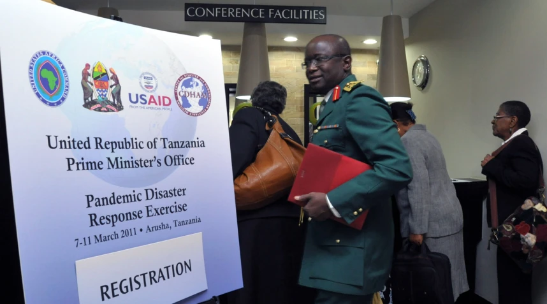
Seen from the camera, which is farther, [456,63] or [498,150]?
[456,63]

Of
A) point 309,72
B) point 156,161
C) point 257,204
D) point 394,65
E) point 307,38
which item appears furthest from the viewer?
point 307,38

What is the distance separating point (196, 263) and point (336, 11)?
4.09 m

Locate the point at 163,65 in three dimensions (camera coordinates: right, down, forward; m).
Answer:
(-0.32, -0.26, 1.15)

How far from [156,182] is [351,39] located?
14.5 feet

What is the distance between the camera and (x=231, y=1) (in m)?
4.30

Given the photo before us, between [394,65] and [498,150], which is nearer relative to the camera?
[498,150]

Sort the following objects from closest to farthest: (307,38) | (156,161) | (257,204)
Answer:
(156,161) < (257,204) < (307,38)

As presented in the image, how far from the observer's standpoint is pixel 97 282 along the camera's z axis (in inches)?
37.4

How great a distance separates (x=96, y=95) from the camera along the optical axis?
3.23 ft

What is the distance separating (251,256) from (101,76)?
100cm

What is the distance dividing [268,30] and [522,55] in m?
2.73

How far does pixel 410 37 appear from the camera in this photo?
4922 mm

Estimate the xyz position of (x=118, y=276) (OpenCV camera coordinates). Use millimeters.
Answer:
(-392, 316, 990)

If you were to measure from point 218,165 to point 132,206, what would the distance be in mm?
315

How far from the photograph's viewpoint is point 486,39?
3.42 meters

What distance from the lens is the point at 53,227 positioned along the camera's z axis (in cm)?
88

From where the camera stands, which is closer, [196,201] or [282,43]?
[196,201]

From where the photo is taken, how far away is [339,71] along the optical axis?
1330 mm

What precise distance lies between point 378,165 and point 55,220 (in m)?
0.84

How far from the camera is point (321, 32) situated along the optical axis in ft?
15.6

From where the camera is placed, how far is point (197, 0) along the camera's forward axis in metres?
4.39

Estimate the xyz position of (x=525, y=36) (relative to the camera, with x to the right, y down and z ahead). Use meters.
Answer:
(1.88, -0.87, 2.92)
